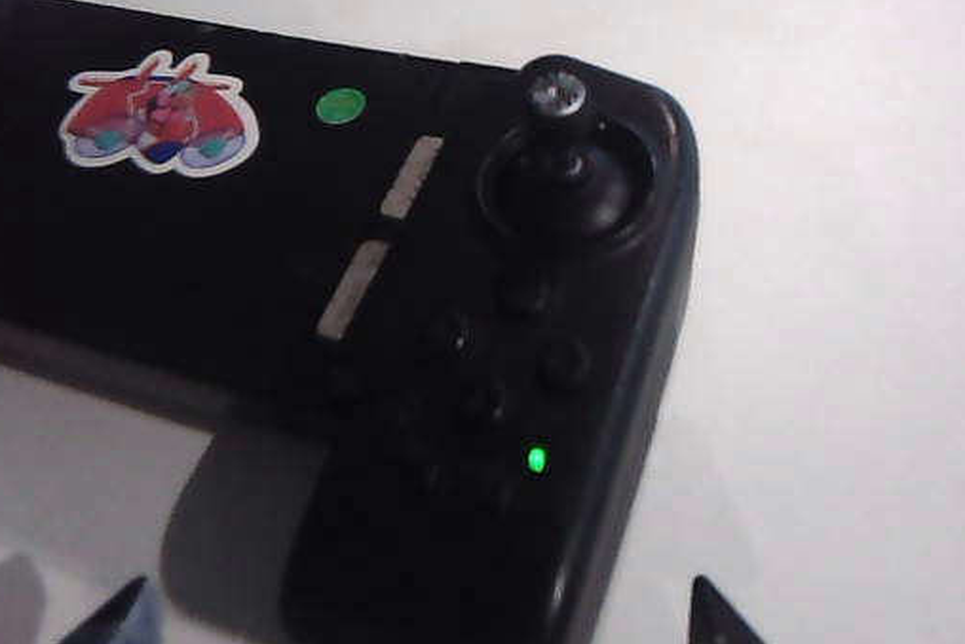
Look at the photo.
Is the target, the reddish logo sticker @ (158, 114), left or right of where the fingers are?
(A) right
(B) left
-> (B)
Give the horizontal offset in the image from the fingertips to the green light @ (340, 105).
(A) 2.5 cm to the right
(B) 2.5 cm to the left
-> (B)
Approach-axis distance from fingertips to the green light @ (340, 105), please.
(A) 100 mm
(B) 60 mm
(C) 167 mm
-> (A)
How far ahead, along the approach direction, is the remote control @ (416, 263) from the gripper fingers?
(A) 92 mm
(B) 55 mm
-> (B)
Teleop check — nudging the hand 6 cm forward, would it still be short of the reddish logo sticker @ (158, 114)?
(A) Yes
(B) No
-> (A)
